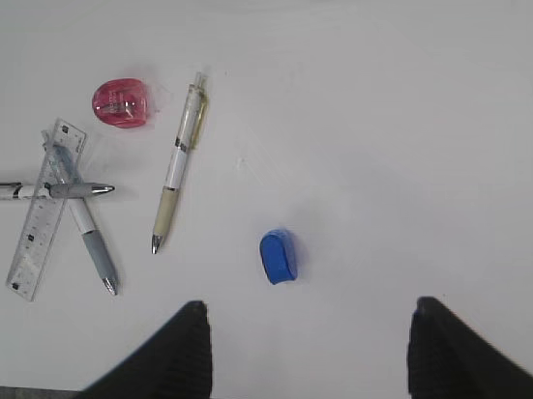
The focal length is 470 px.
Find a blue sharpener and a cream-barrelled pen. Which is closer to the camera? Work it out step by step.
Blue sharpener: at (278, 260), depth ≈ 34.0 cm
Cream-barrelled pen: at (186, 142), depth ≈ 37.7 cm
Comparison: 34.0 < 37.7
Closer to the camera: blue sharpener
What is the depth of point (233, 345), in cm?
38.1
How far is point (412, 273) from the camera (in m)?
0.36
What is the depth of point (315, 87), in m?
0.37
